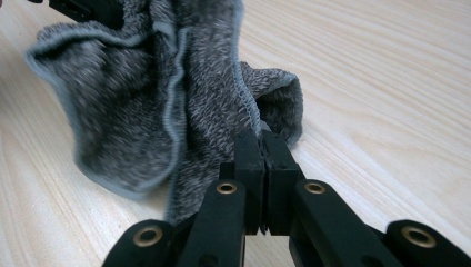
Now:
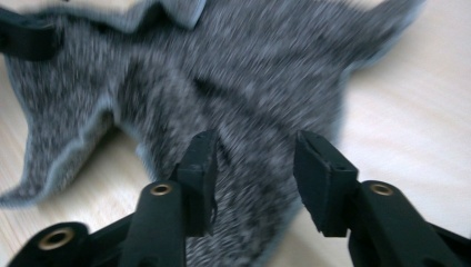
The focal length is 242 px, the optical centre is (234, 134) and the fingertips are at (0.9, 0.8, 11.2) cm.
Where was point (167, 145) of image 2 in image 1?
[191, 108]
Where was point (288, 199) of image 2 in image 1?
[288, 148]
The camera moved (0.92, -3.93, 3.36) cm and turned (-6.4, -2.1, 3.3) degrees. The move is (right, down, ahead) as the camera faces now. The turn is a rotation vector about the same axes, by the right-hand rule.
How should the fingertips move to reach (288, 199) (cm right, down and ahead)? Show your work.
Same point in image 1: (288, 148)
Lens distortion: small
With the camera's turn undone = (288, 148) rotated by (6.4, 2.1, -3.3) degrees = (297, 118)
Parallax in y = 118 − 199 = -81 px
Pixels from centre = 118 − 134 = -16 px
Depth = (focal length × move down − pixels from centre × move ahead) / parallax = (242 × (-3.93) − (-16) × 3.36) / (-81) = (-951.06 − (-53.76)) / (-81) = -897.3 / (-81) = 11.1 cm
Right of the camera = (x − centre x) × depth / focal length = (288 − 234) × 11.1 / 242 = 2.5 cm
Down from the camera = (y − centre y) × depth / focal length = (199 − 134) × 11.1 / 242 = 3.0 cm
From the fingertips = (right, down, depth) − fingertips = (2.5, 3.0, 11.1) − (0.9, 0.8, 11.2) = (1.6, 2.2, -0.1) cm
Between the fingers? no
